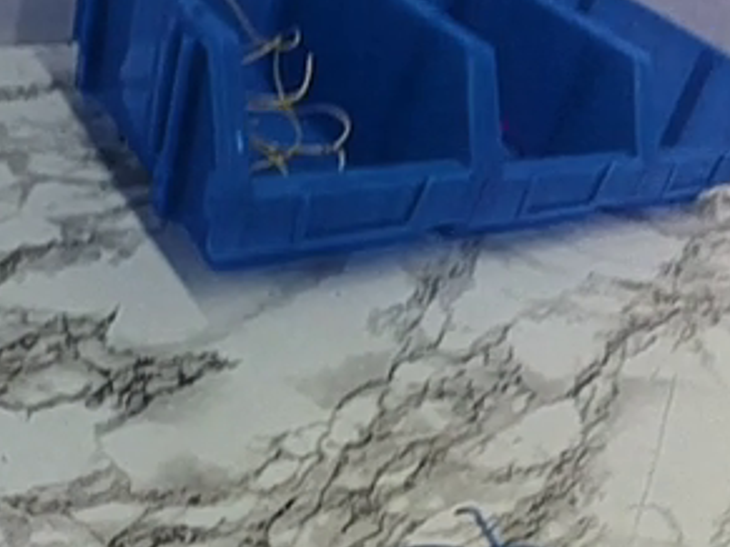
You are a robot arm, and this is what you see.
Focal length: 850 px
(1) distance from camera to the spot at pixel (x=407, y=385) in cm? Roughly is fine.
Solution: It's 38cm away.
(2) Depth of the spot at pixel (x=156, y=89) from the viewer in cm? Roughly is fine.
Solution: About 39cm from the camera.
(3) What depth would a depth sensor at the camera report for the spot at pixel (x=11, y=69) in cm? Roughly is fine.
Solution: Close to 50cm.
